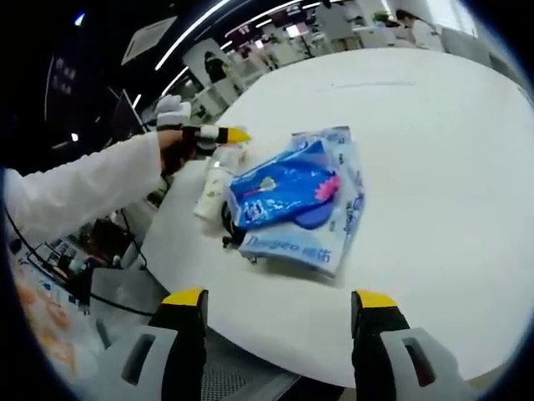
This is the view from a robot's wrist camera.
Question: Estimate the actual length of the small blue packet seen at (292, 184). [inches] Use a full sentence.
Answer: In real life, the small blue packet seen at (292, 184) is about 5.2 inches long.

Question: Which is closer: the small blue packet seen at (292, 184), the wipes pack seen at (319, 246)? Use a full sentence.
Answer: Weighing the small blue packet seen at (292, 184) against the wipes pack seen at (319, 246) for camera distance, the nearer is the wipes pack.

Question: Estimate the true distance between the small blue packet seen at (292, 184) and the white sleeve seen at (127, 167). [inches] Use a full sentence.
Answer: Between the small blue packet seen at (292, 184) and the white sleeve seen at (127, 167), the distance is 9.8 inches.

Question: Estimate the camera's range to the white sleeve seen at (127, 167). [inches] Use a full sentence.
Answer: In this image, the depth of the white sleeve seen at (127, 167) is roughly 7.6 inches.

